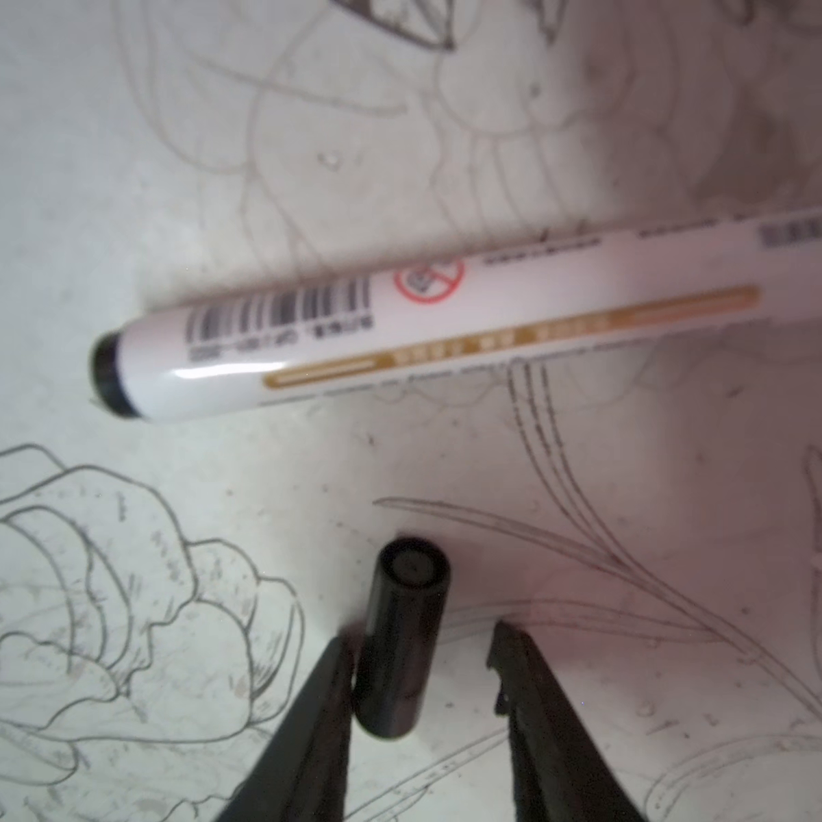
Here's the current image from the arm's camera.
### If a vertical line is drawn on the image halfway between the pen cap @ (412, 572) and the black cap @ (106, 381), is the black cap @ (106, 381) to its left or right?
left

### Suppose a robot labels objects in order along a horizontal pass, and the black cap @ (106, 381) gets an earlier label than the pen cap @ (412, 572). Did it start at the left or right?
left

